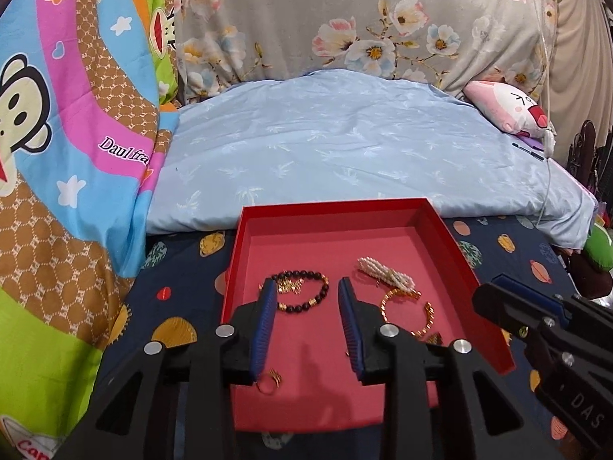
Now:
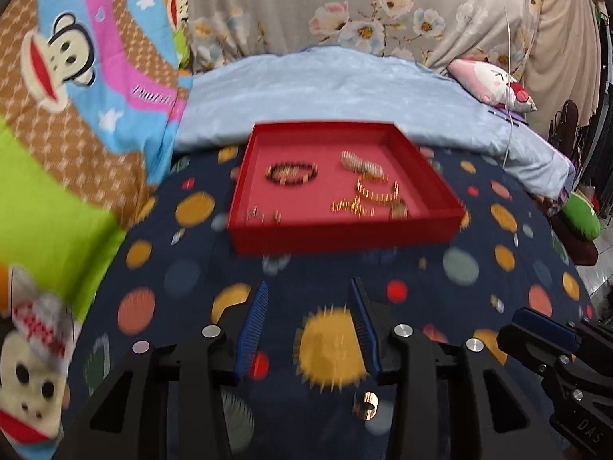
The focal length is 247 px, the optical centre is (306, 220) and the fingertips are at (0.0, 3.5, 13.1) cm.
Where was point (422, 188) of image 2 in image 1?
[461, 305]
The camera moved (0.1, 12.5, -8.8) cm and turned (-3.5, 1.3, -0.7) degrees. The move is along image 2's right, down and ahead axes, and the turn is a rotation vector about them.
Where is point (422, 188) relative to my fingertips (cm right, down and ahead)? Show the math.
Match in image 1: (461, 305)
Lens distortion: too large to triangulate
Estimated depth ≈ 31.4 cm
Right of the camera ≈ 16.0 cm
Down from the camera ≈ -4.5 cm
Offset = (right, down, depth) - fingertips = (16.0, -4.5, 31.4) - (0.0, 3.5, 13.1) = (16.0, -8.0, 18.3) cm
Would the fingertips close on that exact spot? no
